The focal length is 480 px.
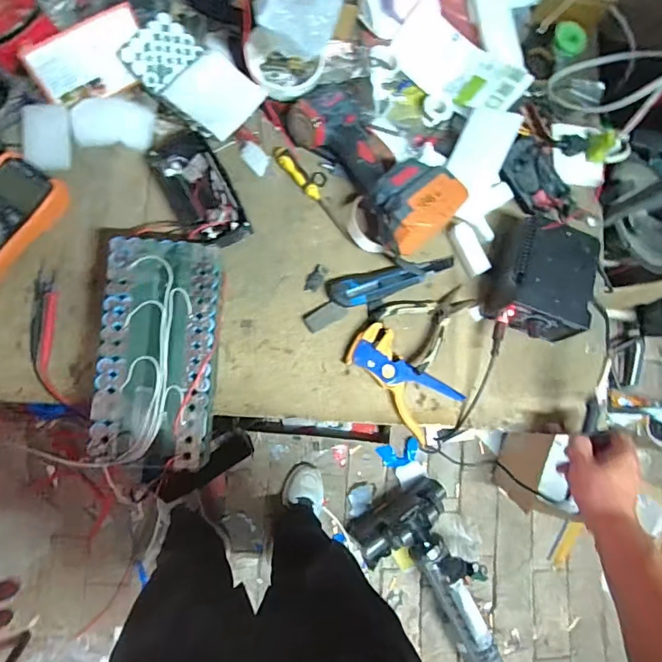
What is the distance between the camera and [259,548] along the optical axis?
1.304 meters

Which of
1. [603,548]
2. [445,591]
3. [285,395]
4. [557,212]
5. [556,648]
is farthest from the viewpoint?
[556,648]

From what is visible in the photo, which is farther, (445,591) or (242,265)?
(445,591)

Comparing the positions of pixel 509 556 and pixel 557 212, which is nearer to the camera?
pixel 557 212

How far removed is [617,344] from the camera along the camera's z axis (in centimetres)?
147.6

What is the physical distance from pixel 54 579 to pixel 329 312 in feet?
3.715

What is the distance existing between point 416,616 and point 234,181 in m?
1.247

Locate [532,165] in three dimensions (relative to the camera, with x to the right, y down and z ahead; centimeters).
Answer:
(30.6, -25.1, 72.3)

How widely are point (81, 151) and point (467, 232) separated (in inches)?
21.48

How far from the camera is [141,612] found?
2.169 ft

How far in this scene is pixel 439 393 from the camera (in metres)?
0.672

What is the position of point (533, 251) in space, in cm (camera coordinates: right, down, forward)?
(26.8, -10.5, 63.1)

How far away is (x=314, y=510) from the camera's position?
1259 mm

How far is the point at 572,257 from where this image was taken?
0.638m

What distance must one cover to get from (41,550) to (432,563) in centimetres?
100.2

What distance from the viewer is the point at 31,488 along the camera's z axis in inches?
48.62

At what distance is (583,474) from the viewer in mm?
571

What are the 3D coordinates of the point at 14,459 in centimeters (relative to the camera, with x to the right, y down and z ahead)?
(-81.6, 33.2, 122.8)

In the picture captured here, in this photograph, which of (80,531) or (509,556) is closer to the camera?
(80,531)

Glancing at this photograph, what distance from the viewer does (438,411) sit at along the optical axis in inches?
26.12

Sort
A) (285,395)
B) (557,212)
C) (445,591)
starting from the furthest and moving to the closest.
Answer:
(445,591) > (557,212) > (285,395)

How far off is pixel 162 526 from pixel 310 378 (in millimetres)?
854

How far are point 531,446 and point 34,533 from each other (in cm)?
135.6
